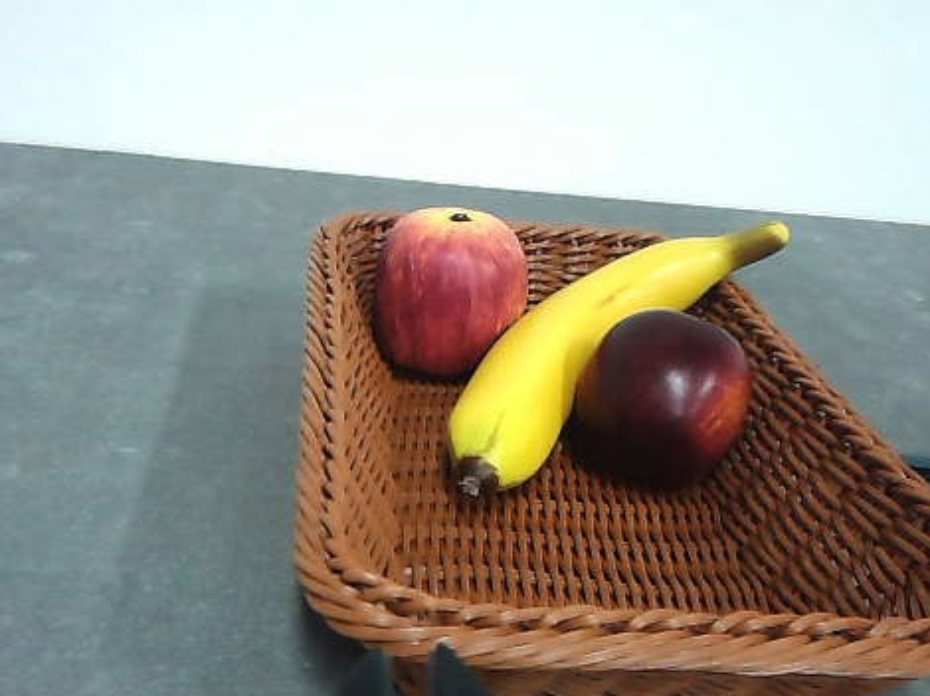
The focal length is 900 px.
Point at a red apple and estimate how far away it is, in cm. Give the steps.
Pixel: (450, 287)
Edges: (451, 208), (451, 376)
Apparent span = 376 - 208 = 168 px
Actual span ≈ 7.4 cm
Depth = focal length * actual span / apparent span = 900 * 7.4 / 168 = 39.6 cm
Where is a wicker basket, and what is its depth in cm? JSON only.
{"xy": [653, 615], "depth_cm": 21.7}
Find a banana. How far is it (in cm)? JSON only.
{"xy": [574, 347], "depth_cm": 36.9}
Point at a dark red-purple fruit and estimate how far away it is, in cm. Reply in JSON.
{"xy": [667, 392], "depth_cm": 32.8}
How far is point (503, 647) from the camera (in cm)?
20.8
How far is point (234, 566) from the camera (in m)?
0.31
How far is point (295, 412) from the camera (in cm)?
40.0
